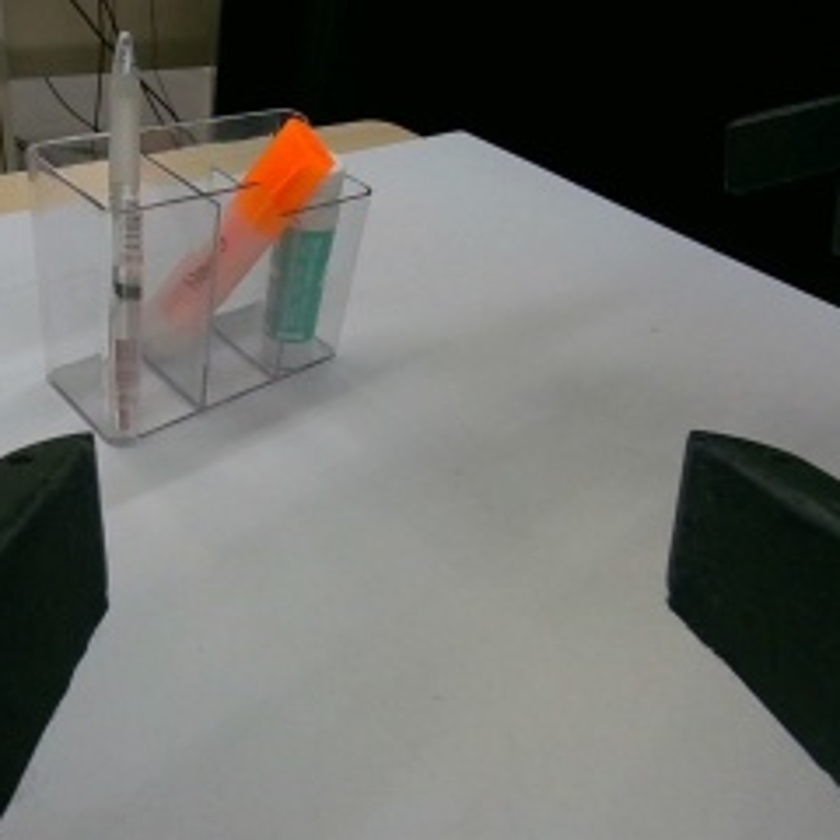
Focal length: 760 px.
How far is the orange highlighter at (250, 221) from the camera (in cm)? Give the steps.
Actual size ~ 9.4 cm
Edges: (168, 332), (317, 133)
Size in pixels = sqrt((317 - 168)**2 + (332 - 133)**2) = 249 px
Depth = focal length * actual size / size in pixels = 760 * 9.4 / 249 = 28.7 cm
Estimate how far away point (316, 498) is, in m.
0.302
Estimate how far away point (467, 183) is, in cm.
59.7
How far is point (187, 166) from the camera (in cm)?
32.1
